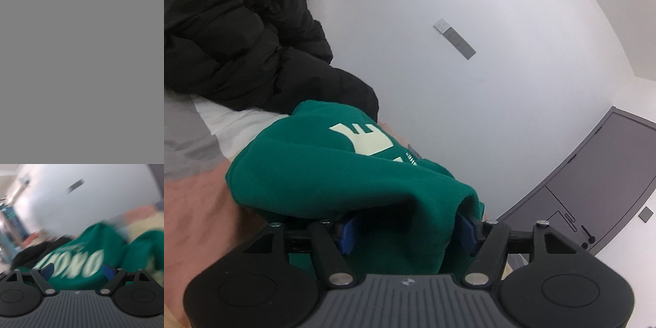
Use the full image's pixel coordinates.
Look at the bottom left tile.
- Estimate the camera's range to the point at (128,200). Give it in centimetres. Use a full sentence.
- From the lens, the point at (128,200) is about 133.2 cm away.
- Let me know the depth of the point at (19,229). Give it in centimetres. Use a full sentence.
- The camera is separated from the point at (19,229) by 159.0 cm.
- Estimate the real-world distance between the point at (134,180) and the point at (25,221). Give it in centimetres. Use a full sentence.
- The estimated distance from the point at (25,221) to the point at (134,180) is 265.8 cm.
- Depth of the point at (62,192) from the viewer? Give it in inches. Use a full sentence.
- Looking through the camera, the point at (62,192) is about 60.5 in away.
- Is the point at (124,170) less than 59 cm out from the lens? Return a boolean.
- false
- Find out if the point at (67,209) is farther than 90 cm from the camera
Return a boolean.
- true
